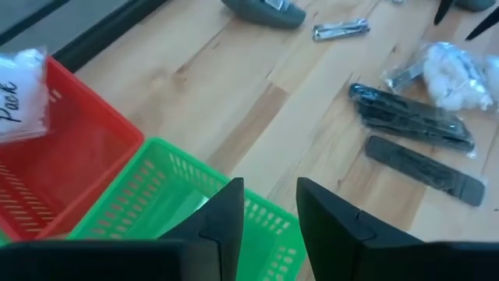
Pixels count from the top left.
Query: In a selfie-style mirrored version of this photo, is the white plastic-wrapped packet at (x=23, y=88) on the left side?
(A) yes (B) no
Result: (B)
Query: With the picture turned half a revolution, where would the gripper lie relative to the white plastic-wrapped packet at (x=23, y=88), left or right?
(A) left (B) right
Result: (A)
